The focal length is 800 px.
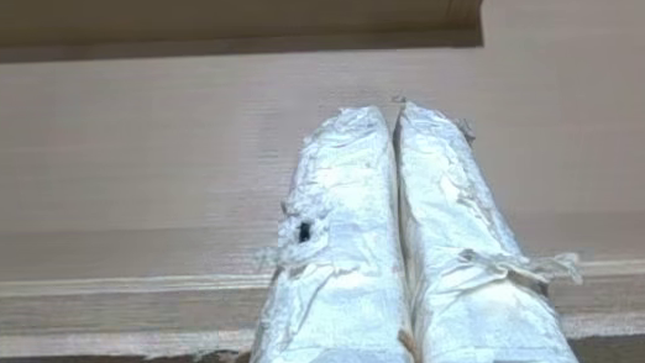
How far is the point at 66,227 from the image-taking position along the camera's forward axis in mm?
435

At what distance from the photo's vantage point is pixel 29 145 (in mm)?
448

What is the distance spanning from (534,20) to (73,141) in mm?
273

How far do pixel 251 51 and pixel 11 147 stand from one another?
0.146m

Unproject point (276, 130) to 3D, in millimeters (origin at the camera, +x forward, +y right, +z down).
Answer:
(449, -26, -29)

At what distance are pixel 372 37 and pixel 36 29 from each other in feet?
0.625

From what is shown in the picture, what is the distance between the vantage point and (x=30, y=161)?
1.462ft

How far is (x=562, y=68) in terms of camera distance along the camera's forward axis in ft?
1.484

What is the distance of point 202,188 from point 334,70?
101mm

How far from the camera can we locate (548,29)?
460mm

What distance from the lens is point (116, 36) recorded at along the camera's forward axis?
0.459 m

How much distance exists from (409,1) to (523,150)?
103 mm

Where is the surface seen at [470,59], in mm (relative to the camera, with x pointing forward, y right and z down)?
(456, 84, -70)

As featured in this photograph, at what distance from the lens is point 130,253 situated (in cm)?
43.0

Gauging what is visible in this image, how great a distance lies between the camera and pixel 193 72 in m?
0.459

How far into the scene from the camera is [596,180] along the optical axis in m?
0.433

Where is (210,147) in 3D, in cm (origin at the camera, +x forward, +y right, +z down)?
(44.6, -6.3, -1.9)
